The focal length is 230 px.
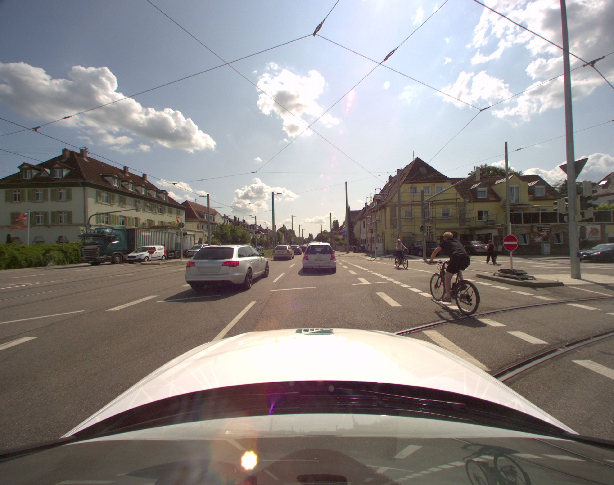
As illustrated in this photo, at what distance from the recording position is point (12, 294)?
769cm

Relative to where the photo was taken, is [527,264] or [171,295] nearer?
[171,295]

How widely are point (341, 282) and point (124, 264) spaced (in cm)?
2156

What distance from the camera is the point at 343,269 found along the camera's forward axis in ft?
43.2

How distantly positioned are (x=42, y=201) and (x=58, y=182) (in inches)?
139

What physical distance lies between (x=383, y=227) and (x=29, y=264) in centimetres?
3732

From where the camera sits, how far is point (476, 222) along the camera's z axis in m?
28.7

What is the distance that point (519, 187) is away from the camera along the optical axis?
28.4m

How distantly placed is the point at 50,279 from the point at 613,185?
2386 inches

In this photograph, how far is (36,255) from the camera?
2160cm

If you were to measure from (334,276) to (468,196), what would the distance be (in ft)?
90.1

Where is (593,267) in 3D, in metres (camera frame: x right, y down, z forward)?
(15.41, 1.41, 12.54)

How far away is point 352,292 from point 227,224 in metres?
71.7

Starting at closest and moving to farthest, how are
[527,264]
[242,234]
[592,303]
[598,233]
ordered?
[592,303] → [527,264] → [598,233] → [242,234]

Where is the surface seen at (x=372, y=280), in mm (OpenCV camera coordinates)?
(2391, 1516, 8949)

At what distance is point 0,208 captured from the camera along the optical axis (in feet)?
99.6

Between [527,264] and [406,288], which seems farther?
[527,264]

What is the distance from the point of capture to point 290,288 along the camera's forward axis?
288 inches

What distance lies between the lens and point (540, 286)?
23.4 feet

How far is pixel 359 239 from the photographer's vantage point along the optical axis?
163 ft

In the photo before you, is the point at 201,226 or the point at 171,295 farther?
the point at 201,226

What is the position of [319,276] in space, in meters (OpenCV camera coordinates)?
(0.34, 1.54, 9.96)

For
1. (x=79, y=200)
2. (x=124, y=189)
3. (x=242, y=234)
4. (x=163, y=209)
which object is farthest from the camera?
(x=242, y=234)
